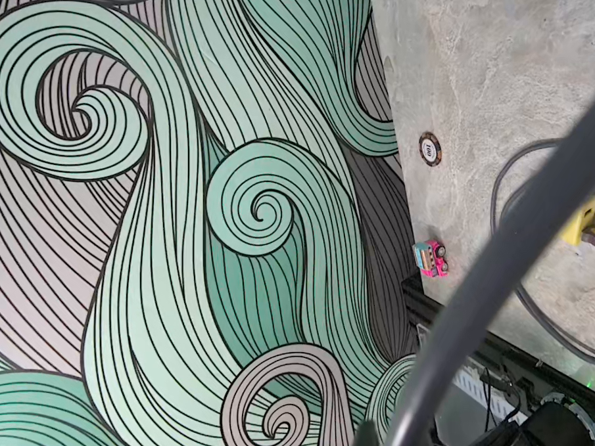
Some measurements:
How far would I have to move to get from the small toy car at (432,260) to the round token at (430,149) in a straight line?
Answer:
13.4 cm
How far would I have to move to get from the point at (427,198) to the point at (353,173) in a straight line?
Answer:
11.7 cm
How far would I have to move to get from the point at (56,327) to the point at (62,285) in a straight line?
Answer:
4.1 cm
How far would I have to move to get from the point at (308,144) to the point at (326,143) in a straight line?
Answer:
2.5 cm
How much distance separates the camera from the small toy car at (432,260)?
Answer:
54.5 cm
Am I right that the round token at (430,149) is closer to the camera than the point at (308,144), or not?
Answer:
yes
